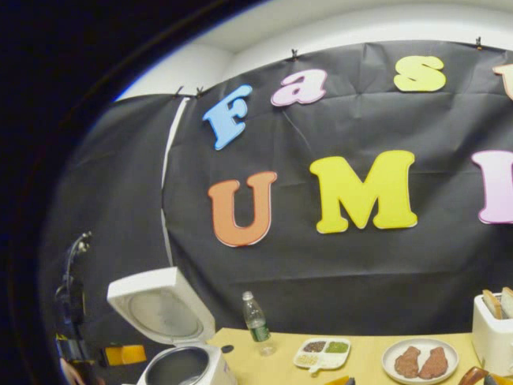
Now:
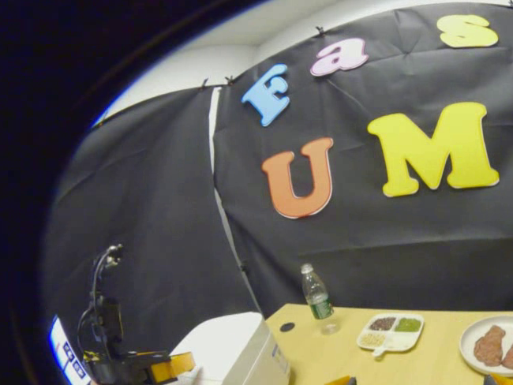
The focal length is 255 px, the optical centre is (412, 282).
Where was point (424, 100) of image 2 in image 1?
[363, 144]
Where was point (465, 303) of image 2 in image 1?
[384, 328]
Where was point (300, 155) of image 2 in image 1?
[245, 185]
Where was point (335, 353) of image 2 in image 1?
[274, 371]
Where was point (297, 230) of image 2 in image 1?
[235, 259]
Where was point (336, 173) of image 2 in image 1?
[276, 207]
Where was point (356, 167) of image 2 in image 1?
[294, 203]
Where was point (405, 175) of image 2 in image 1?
[337, 214]
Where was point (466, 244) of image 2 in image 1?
[385, 277]
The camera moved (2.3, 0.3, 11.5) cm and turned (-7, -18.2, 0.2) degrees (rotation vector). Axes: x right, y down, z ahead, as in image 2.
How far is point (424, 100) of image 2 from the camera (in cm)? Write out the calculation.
Match in image 1: (363, 144)
Lens distortion: too large to triangulate
Depth by eye ≈ 58.5 cm
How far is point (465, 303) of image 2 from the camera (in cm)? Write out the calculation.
Match in image 1: (384, 328)
Lens distortion: too large to triangulate
Depth by eye ≈ 81.7 cm
